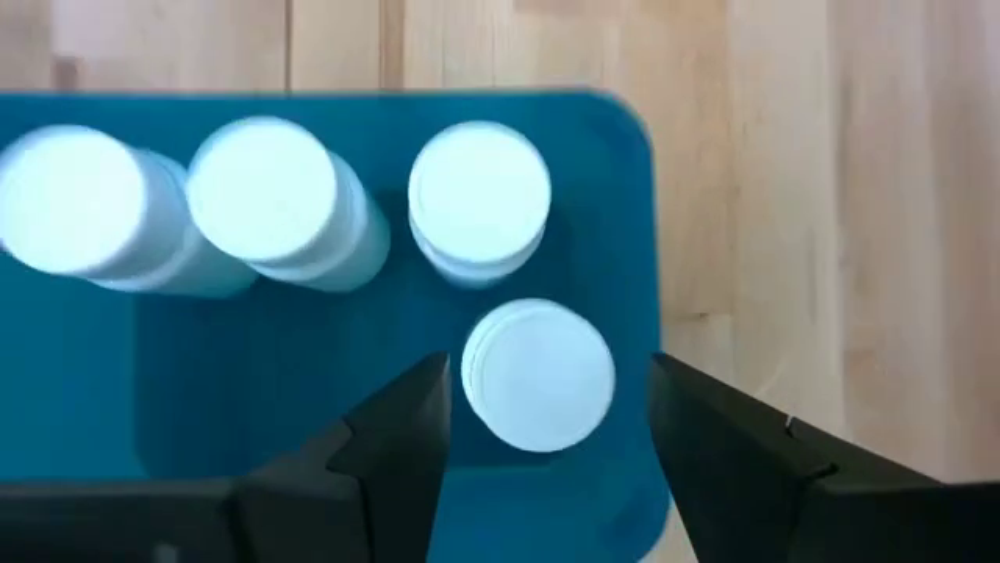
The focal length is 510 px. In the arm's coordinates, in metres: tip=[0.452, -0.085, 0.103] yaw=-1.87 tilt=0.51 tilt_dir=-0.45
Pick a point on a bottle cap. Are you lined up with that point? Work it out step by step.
Bottle cap: pixel (539, 376)
Where the gripper would land: (540, 373)
Offset right in the picture ~ 0.000 m
Offset up in the picture ~ -0.001 m
Picture right, in the arm's axes = (cos(yaw), sin(yaw)) = (cos(-1.87), sin(-1.87)) = (-0.295, -0.956)
Picture up, in the arm's axes = (-sin(yaw), cos(yaw)) = (0.956, -0.295)
Move = offset right * picture right + offset up * picture up = 0.000 * (-0.295, -0.956) + (-0.001) * (0.956, -0.295) = (-0.001, 0.000) m
Goal = tip + move = (0.452, -0.085) + (-0.001, 0.000) = (0.451, -0.085) m
Length of the move = sqrt((-0.001)**2 + 0.000**2) = 0.001 m
Lined up (within 0.02 m)? 0.001 < 0.02, so yes
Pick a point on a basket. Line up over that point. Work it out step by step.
Basket: pixel (94, 408)
Where the gripper would land: (540, 373)
Offset right in the picture ~ -0.153 m
Offset up in the picture ~ -0.014 m
Picture right, in the arm's axes = (cos(yaw), sin(yaw)) = (cos(-1.87), sin(-1.87)) = (-0.295, -0.956)
Picture up, in the arm's axes = (-sin(yaw), cos(yaw)) = (0.956, -0.295)
Move = offset right * picture right + offset up * picture up = -0.153 * (-0.295, -0.956) + (-0.014) * (0.956, -0.295) = (0.032, 0.150) m
Goal = tip + move = (0.452, -0.085) + (0.032, 0.150) = (0.484, 0.065) m
Length of the move = sqrt(0.032**2 + 0.150**2) = 0.153 m
Lined up before moving (within 0.02 m)? 0.153 >= 0.02, so no
